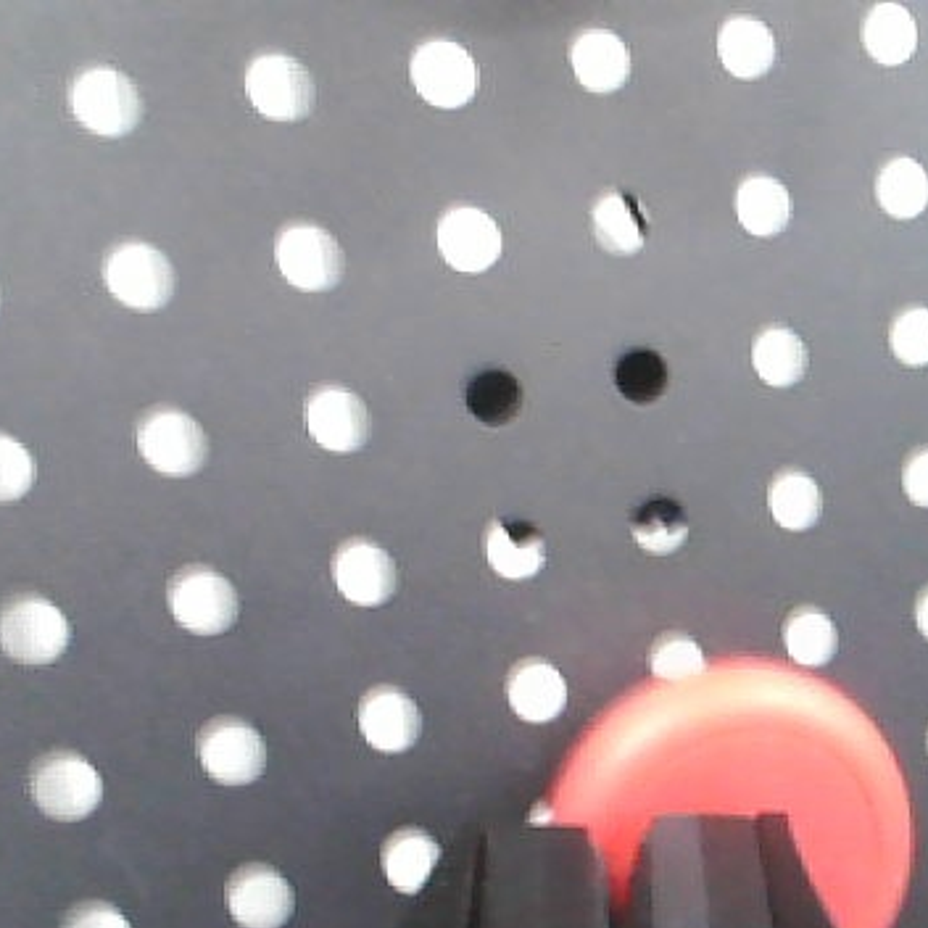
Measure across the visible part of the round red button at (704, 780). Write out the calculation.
Actual size ≈ 3.9 cm
Opposite edges: (573, 745), (916, 839)
Size in the image = √((916 - 573)² + (839 - 745)²) = 356 px
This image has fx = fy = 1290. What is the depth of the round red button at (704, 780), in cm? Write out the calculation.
Depth = focal length × actual size / size in the image = 1290 × 3.9 / 356 = 14.1 cm
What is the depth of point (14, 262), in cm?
12.6
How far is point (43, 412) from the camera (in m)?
0.128
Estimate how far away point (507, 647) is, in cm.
14.1
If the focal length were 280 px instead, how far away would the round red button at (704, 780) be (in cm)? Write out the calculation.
Depth = focal length × actual size / size in the image = 280 × 3.9 / 356 = 3.1 cm
